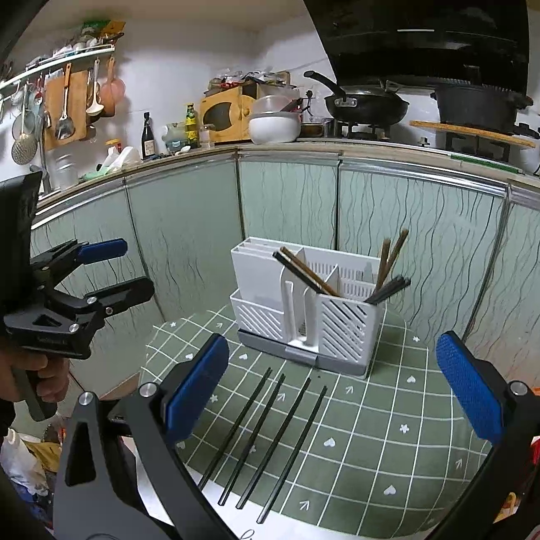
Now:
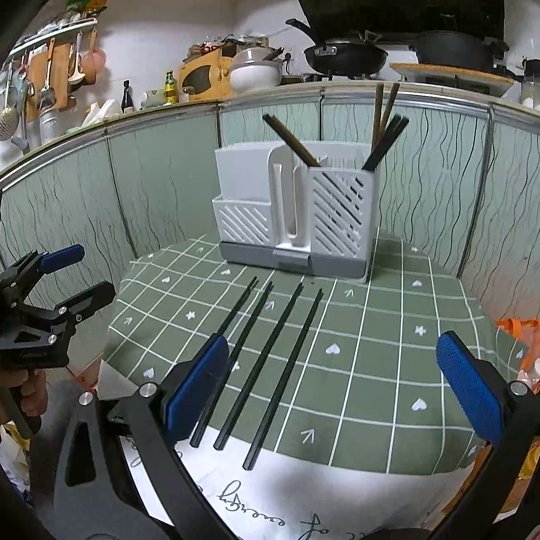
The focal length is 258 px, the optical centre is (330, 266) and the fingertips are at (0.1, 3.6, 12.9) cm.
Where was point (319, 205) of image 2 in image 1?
[326, 322]
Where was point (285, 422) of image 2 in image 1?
[289, 494]
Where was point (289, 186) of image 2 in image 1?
[300, 300]
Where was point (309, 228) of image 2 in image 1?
[318, 334]
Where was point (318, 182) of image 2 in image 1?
[326, 306]
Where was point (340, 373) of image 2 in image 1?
[333, 462]
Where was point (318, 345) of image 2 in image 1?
[318, 437]
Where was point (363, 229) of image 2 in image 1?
[364, 344]
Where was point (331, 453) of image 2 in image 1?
[320, 518]
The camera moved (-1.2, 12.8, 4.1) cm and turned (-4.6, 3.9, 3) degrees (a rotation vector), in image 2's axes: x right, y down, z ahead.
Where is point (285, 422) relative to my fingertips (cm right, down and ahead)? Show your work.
Match in image 1: (289, 494)
Lens distortion: too large to triangulate
Estimated depth ≈ 20.0 cm
Right of the camera ≈ -4.1 cm
Down from the camera ≈ 14.2 cm
Offset = (right, down, depth) − fingertips = (-4.1, 14.2, 20.0) − (0.1, 3.6, 12.9) = (-4.2, 10.6, 7.1) cm
Is that point where the fingertips would close? no
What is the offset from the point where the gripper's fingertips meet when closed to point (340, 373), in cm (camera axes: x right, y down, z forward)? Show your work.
Match in image 1: (333, 462)
Lens distortion: too large to triangulate
Estimated depth ≈ 24.6 cm
Right of the camera ≈ 1.0 cm
Down from the camera ≈ 11.0 cm
Offset = (right, down, depth) − fingertips = (1.0, 11.0, 24.6) − (0.1, 3.6, 12.9) = (0.9, 7.4, 11.7) cm
Is that point where the fingertips would close? no
